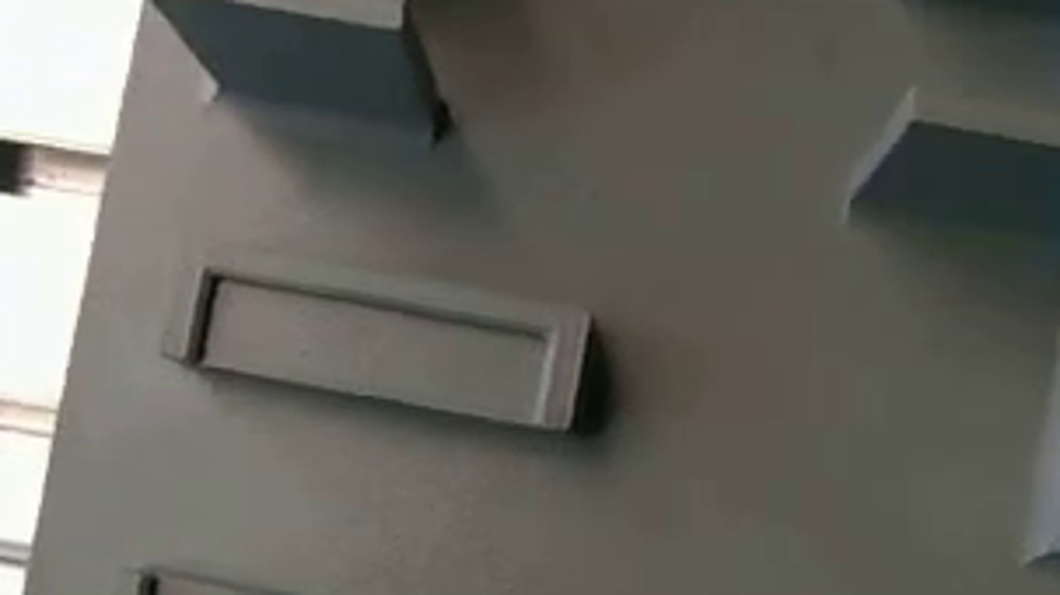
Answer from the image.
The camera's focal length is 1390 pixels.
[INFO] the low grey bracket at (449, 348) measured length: 56 mm.
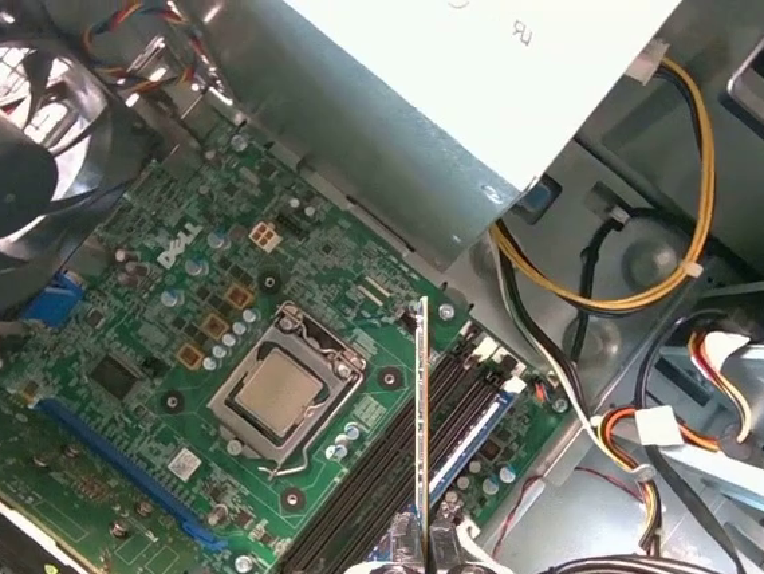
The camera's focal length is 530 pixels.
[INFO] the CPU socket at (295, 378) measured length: 72 mm.
